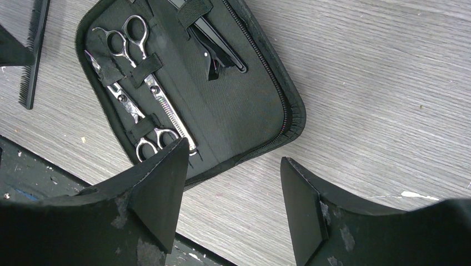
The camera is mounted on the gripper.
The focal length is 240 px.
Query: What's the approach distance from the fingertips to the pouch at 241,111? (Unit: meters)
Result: Around 0.068 m forward.
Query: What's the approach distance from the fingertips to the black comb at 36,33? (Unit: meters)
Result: Around 0.193 m forward.
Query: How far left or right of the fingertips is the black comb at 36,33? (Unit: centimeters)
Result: 23.9 cm to the left, more or less.
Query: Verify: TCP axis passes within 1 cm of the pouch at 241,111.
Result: no
